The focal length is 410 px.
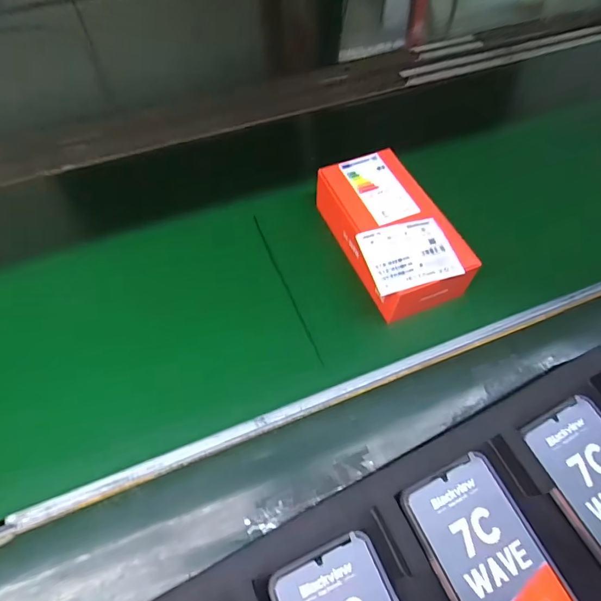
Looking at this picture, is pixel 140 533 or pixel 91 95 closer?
pixel 140 533

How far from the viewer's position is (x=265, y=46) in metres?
1.224

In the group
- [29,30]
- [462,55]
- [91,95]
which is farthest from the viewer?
[91,95]

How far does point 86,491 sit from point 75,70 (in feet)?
3.512

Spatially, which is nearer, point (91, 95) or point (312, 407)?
point (312, 407)

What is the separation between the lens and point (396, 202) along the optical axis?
43.9 centimetres

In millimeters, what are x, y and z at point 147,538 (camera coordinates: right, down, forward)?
(-119, 184, 319)

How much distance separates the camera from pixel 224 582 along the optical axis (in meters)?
0.288

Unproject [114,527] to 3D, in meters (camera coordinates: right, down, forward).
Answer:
(-0.146, 0.178, 0.324)

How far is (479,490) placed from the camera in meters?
0.317

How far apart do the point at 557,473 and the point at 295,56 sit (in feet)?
4.189

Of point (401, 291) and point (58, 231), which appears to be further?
point (58, 231)

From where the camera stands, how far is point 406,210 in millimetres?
435

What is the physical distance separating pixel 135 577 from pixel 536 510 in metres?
0.306

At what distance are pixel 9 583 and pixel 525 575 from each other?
0.373 meters

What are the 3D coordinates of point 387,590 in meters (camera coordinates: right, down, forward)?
(0.060, 0.202, 0.286)

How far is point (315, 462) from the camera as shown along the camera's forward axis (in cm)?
34.8

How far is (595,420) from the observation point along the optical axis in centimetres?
34.1

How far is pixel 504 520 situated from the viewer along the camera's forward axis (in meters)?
0.307

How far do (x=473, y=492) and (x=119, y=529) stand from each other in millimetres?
276

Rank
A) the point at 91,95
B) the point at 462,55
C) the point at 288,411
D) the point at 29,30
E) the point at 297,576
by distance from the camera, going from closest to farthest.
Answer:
1. the point at 297,576
2. the point at 288,411
3. the point at 462,55
4. the point at 29,30
5. the point at 91,95

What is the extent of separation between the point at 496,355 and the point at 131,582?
371 mm

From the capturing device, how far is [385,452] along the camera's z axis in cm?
35.5
